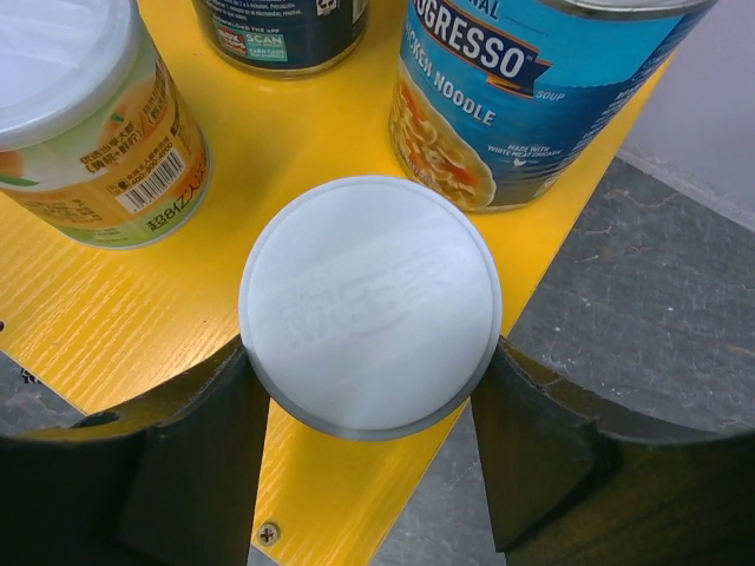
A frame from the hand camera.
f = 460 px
If you packed items into a bag while scanning the picture left to right, would the can @ (510, 85) go in after the white lid @ (371, 303)?
Answer:
yes
If the photo is rotated 90 degrees clockwise, which ends up farther right: the white lid @ (371, 303) or the can @ (510, 85)?
Answer:
the can
With y pointing up, when moving the mouse from the white lid @ (371, 303) to the can @ (510, 85), is the vertical offset positive or negative?
Answer:
positive
Which way would you flick the can @ (510, 85), left or right from the camera's view, to shrink its gap to the white lid @ (371, 303)?
Answer:
left
